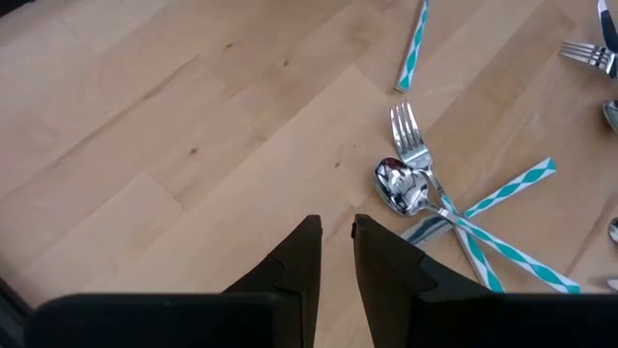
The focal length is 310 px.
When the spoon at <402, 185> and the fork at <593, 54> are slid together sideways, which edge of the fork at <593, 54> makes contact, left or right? left
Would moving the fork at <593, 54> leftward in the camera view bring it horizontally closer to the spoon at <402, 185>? yes
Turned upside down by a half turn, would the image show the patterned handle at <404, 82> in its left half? yes
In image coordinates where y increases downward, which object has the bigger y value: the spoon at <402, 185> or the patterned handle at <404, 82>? the spoon
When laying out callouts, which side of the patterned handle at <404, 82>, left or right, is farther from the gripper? right
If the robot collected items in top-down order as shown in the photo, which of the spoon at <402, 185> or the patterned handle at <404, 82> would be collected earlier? the patterned handle
